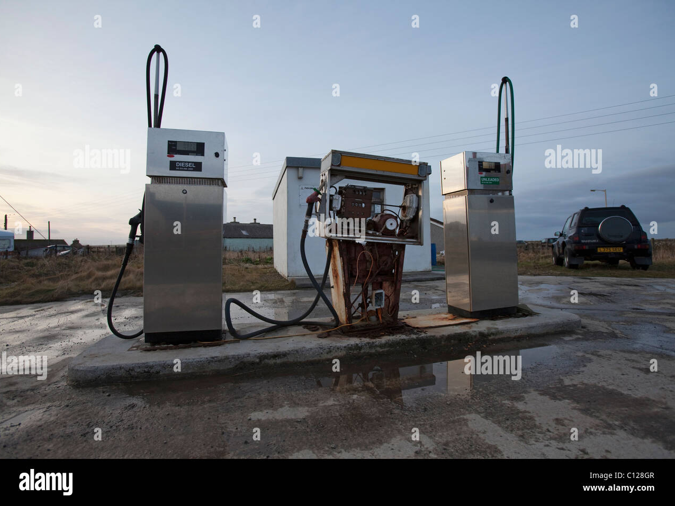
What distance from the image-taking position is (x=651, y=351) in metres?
3.75

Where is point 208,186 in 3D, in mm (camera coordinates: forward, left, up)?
(3698, 1333, 695)

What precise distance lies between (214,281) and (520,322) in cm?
375

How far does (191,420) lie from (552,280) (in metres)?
10.5

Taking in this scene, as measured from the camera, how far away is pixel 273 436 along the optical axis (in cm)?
219

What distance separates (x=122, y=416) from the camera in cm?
251

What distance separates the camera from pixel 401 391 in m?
2.89

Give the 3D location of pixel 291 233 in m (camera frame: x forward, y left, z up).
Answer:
(11.22, 1.43, 0.61)

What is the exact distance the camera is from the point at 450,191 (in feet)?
16.5

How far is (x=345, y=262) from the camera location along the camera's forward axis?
13.1 feet

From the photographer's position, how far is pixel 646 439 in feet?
6.75

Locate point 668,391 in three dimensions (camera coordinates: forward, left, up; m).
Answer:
(2.74, -2.53, -1.06)

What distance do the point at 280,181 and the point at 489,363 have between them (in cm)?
1156

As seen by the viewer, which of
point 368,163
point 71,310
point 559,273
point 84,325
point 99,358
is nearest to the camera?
point 99,358

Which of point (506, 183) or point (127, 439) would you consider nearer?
point (127, 439)

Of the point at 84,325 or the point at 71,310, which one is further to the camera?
the point at 71,310

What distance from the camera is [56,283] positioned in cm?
1018

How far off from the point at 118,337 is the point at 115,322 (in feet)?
7.21

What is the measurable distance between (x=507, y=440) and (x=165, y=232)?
3.36 m

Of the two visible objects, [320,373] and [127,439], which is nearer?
[127,439]

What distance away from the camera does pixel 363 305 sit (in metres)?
4.22

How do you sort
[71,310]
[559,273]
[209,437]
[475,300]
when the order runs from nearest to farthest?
1. [209,437]
2. [475,300]
3. [71,310]
4. [559,273]

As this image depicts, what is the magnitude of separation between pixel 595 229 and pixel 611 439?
11.9 m
